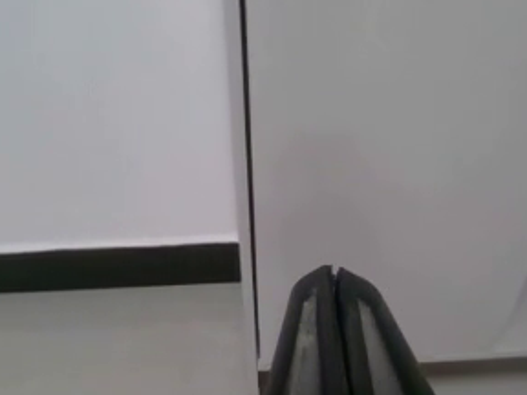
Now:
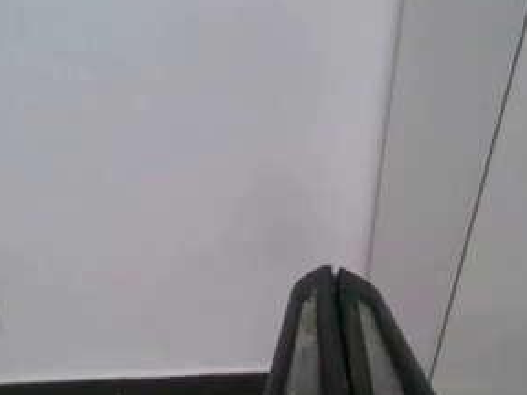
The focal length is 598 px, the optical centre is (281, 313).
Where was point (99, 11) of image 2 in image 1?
out of view
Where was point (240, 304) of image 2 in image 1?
[73, 150]
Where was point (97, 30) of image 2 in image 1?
out of view
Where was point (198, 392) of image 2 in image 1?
[48, 274]
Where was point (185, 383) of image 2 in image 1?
[29, 261]
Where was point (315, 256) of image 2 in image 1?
[154, 79]
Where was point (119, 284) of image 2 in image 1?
out of view
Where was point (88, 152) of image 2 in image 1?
out of view
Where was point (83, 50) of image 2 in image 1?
out of view
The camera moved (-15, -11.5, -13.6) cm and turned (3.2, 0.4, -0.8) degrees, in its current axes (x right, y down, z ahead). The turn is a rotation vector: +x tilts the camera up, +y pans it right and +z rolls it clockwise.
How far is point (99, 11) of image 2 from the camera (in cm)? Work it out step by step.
Same point in image 1: out of view, so can't triangulate
Depth ~ 48.6 cm
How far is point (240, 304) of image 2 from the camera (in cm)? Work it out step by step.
Same point in image 1: (73, 150)
Lens distortion: small
With the camera's turn undone = (73, 150) rotated by (-3.2, -0.4, 0.8) degrees = (73, 182)
Parallax in x = 73 - 240 = -167 px
Pixels from centre = 73 - 281 = -208 px
Depth = (focal length * move right - pixels from centre * move ahead) / parallax = (598 * (-15) - (-208) * (-13.6)) / (-167) = (-8970 - 2828.8) / (-167) = -11798.8 / (-167) = 70.7 cm
